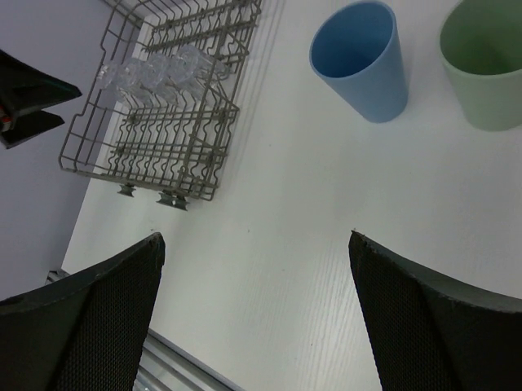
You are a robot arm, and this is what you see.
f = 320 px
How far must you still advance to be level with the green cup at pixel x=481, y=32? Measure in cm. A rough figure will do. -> About 22 centimeters
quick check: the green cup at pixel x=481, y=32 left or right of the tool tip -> Right
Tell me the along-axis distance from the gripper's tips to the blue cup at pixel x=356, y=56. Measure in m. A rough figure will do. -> About 0.29 meters
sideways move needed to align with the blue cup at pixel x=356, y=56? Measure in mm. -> Right by 117 millimeters
